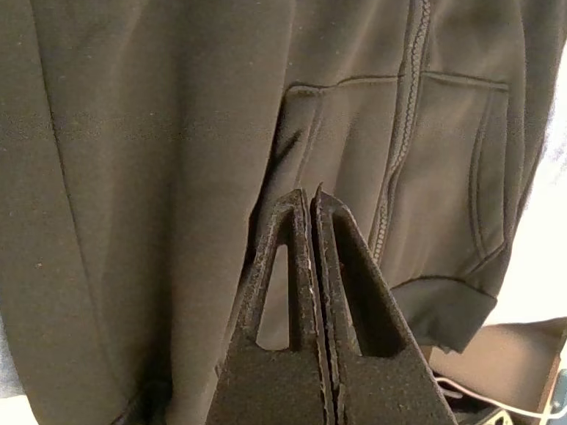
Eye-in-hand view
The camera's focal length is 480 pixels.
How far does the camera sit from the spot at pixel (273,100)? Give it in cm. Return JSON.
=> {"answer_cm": 19.0}
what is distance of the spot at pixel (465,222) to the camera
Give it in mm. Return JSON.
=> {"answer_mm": 383}
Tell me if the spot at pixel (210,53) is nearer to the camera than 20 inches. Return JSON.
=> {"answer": true}
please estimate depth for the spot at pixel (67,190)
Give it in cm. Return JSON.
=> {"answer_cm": 16.2}
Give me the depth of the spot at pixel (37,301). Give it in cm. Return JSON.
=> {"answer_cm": 17.2}
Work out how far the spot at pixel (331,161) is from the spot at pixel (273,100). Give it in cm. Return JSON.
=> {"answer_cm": 7.8}
